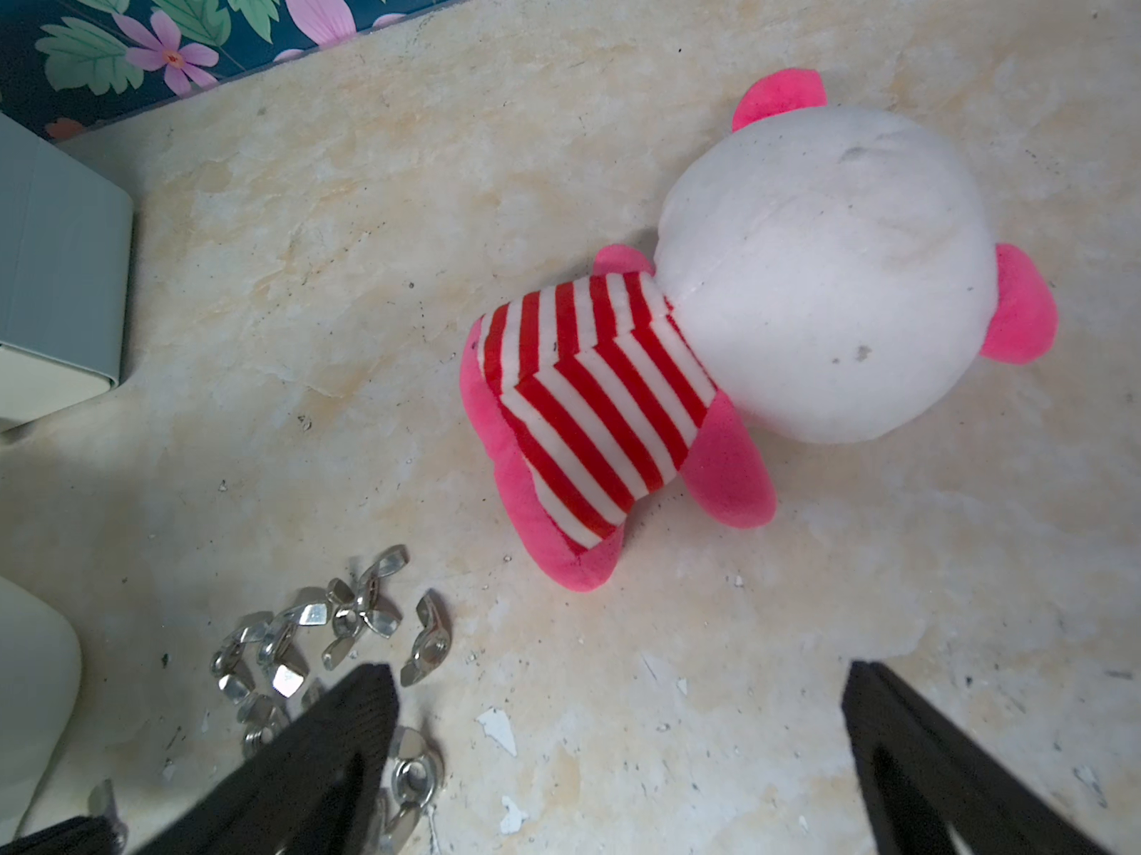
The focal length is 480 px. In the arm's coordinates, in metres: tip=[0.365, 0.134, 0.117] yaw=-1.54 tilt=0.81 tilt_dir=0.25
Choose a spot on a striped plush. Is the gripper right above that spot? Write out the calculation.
Striped plush: pixel (788, 296)
Where the gripper would land: (658, 641)
Gap right in the picture ≈ 0.049 m
Gap up in the picture ≈ 0.095 m
Picture right, in the arm's axes = (cos(yaw), sin(yaw)) = (cos(-1.54), sin(-1.54)) = (0.031, -1.000)
Picture up, in the arm's axes = (-sin(yaw), cos(yaw)) = (1.000, 0.031)
Move = gap right × picture right + gap up × picture up = 0.049 × (0.031, -1.000) + 0.095 × (1.000, 0.031) = (0.097, -0.046) m
New position = tip + move = (0.365, 0.134) + (0.097, -0.046) = (0.462, 0.088) m
Length of the move = √(0.097² + (-0.046)²) = 0.107 m
Lined up (within 0.02 m)? 0.107 ≥ 0.02, so no
